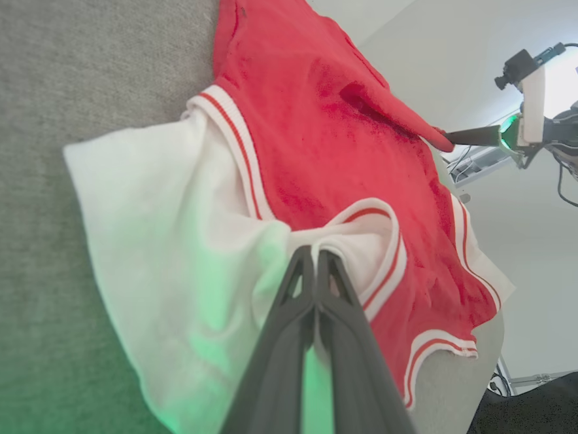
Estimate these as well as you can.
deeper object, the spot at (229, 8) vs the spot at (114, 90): the spot at (229, 8)
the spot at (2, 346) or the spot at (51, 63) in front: the spot at (2, 346)
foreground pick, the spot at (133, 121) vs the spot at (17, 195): the spot at (17, 195)
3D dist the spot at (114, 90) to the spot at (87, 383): 8.8 centimeters
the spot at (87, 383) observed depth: 8.3 centimeters
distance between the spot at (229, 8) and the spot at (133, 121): 10.5 centimeters
